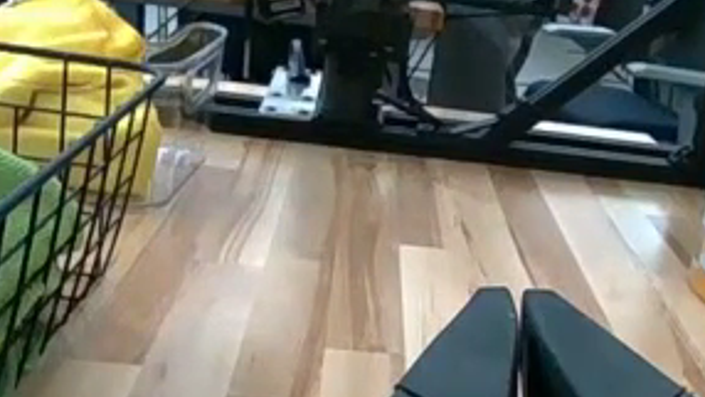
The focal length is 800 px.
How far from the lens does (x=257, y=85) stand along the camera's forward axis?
0.951m

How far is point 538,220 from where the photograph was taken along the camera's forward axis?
0.639 meters

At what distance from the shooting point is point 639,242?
619mm

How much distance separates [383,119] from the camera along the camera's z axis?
2.561ft

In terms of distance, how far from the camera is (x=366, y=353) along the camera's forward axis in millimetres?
443

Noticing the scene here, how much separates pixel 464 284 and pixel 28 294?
0.267 m

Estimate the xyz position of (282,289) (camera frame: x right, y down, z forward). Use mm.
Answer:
(-41, 56, 501)

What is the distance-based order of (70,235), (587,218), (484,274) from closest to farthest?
(70,235) → (484,274) → (587,218)

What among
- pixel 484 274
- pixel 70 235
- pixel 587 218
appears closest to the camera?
pixel 70 235

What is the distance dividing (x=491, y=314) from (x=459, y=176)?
634mm

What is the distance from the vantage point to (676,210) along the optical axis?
27.27 inches

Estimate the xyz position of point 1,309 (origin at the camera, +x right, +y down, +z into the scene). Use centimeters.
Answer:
(-14.1, 4.5, 34.3)

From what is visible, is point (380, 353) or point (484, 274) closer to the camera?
point (380, 353)

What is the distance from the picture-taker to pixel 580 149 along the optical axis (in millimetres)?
763

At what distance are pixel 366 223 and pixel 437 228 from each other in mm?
55

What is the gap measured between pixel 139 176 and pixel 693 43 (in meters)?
0.582

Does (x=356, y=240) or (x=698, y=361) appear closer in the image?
(x=698, y=361)

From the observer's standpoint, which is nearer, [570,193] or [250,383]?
[250,383]

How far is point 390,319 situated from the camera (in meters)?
0.479

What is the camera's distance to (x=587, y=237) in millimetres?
615

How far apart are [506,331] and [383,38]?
2.153 feet

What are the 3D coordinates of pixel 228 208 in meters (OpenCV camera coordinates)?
(-0.090, 0.007, 0.608)

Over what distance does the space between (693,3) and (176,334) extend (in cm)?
55.8
